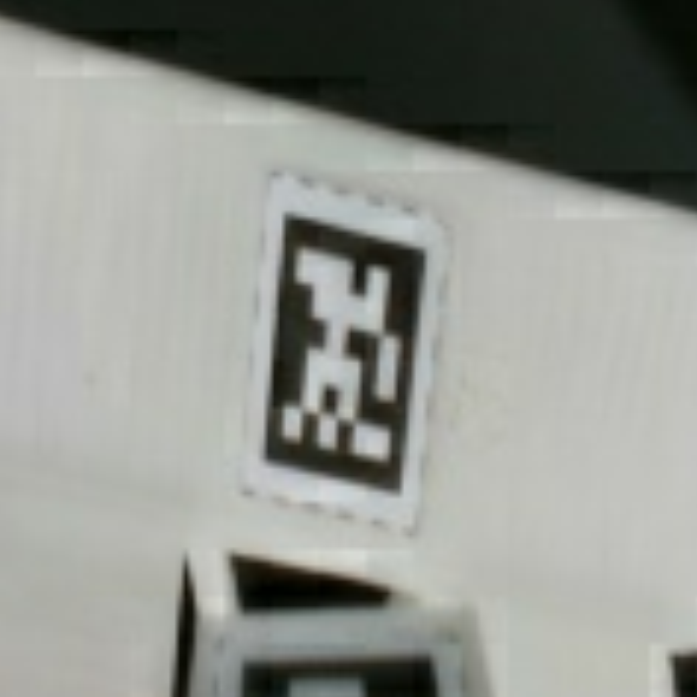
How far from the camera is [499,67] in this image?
21.9 centimetres

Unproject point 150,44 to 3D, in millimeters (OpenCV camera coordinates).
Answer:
(-44, -39, 208)

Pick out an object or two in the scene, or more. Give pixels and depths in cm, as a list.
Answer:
- flat seat panel (262,398): 13.3 cm

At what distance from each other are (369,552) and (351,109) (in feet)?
0.303

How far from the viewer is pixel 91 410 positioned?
13.1 cm

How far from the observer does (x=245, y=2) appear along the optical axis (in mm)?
210

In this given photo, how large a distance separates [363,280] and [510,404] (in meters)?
0.024

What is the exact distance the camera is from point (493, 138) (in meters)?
0.221

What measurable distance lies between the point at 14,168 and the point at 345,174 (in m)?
0.046

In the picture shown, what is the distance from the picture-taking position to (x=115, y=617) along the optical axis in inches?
5.30

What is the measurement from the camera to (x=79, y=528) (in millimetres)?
133

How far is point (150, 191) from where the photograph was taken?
128 mm

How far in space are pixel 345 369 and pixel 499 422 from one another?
2.3 centimetres

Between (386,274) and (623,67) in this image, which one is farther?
(623,67)

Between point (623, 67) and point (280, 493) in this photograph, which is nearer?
point (280, 493)

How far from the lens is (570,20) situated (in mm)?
220

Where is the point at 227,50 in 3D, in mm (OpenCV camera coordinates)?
(-27, -38, 211)
